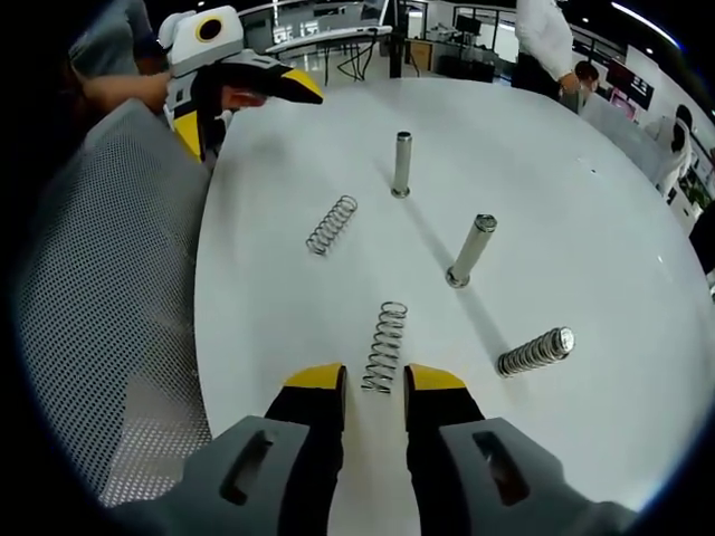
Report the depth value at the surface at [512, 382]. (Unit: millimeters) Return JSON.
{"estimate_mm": 111}
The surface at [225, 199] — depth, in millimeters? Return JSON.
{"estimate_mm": 218}
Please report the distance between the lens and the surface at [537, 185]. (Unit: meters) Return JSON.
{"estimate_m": 0.219}
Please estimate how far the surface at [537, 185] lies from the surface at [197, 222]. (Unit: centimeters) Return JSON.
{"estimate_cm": 40.9}
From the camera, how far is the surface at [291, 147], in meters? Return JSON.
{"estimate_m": 0.268}
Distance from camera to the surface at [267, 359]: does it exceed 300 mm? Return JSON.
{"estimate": false}
